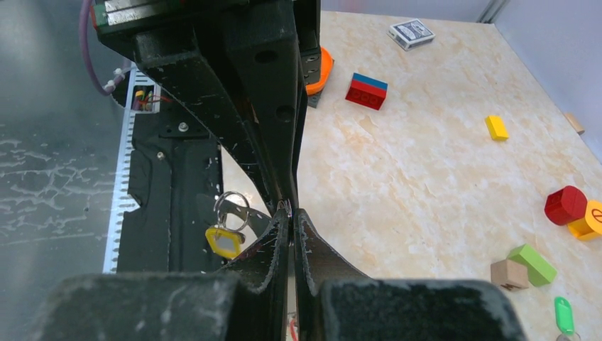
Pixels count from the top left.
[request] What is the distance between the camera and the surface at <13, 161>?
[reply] 14.6 in
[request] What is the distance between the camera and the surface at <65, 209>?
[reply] 14.0 in
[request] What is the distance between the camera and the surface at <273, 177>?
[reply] 6.1 in
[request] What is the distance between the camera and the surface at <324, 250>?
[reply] 3.7 in
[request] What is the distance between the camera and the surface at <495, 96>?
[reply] 24.8 in
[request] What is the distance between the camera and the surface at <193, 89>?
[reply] 4.2 in
